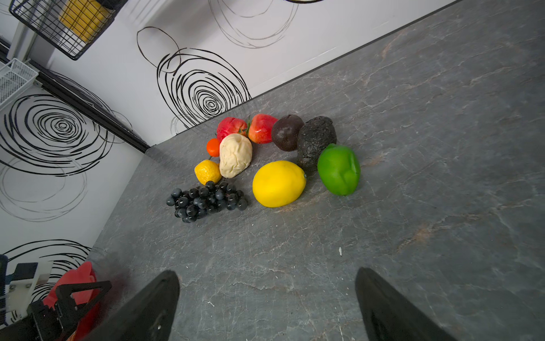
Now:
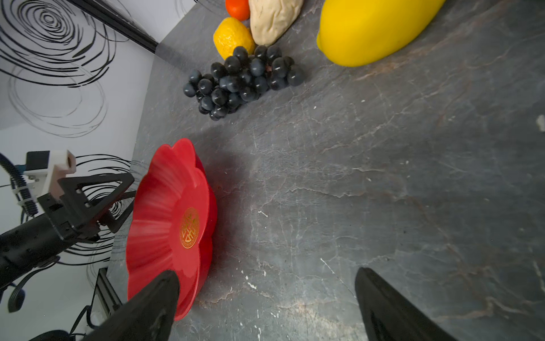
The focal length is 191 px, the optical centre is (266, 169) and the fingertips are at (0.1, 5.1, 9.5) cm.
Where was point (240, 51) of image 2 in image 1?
[210, 183]
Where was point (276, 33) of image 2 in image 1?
[234, 173]
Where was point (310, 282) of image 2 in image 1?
out of view
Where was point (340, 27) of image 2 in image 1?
[260, 191]
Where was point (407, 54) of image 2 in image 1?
[296, 204]
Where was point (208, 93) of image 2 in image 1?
[184, 206]
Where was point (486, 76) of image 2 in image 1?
[323, 223]
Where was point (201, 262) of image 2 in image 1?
out of view
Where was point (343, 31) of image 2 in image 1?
[262, 193]
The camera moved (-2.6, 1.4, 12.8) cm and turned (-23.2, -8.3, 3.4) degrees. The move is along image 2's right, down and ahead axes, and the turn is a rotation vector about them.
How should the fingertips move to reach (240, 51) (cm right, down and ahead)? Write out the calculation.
Match in image 1: (210, 183)
Lens distortion: small, but non-square pixels can throw off triangulation
Estimated depth ≈ 22.5 cm
Right of the camera ≈ -3.1 cm
Down from the camera ≈ -13.1 cm
Offset = (right, down, depth) − fingertips = (-3.1, -13.1, 22.5) − (0.1, 5.1, 9.5) = (-3.2, -18.2, 13.0) cm
Between the fingers? no
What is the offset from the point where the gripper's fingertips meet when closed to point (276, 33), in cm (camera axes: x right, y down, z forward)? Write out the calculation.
Match in image 1: (234, 173)
Lens distortion: small, but non-square pixels can throw off triangulation
Estimated depth ≈ 24.1 cm
Right of the camera ≈ 1.2 cm
Down from the camera ≈ -16.1 cm
Offset = (right, down, depth) − fingertips = (1.2, -16.1, 24.1) − (0.1, 5.1, 9.5) = (1.1, -21.2, 14.6) cm
Between the fingers? no
